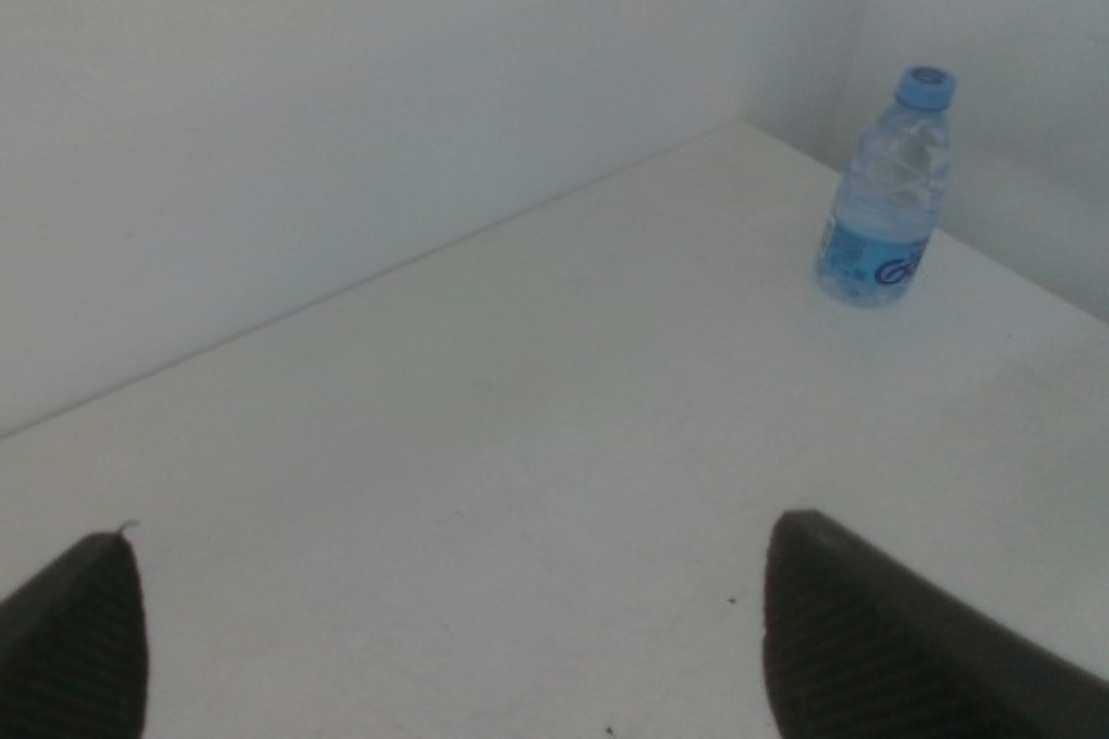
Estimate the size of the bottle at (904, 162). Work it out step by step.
Actual size ≈ 16.0 cm
Edge pixels: (848, 303), (941, 71)
Size in the image = √((941 − 848)² + (303 − 71)²) = 250 px
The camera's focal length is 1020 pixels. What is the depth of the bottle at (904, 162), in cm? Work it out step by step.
Distance = focal length × actual size / size in the image = 1020 × 16.0 / 250 = 65.3 cm
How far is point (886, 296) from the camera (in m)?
0.695
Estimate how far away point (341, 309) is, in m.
0.717
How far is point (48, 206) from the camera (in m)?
0.568
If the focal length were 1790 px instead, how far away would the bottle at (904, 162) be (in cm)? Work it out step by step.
Distance = focal length × actual size / size in the image = 1790 × 16.0 / 250 = 114.6 cm
